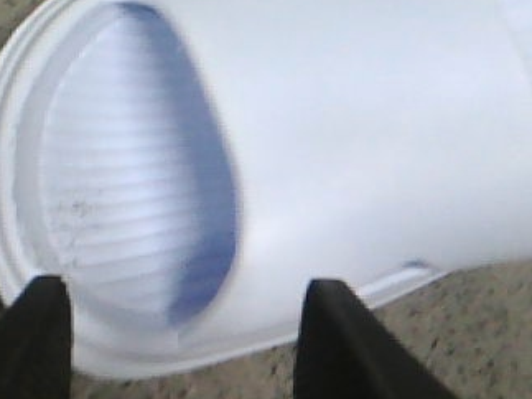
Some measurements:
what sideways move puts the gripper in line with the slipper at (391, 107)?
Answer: 4.5 cm to the right
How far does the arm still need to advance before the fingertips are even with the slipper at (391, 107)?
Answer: 6.9 cm
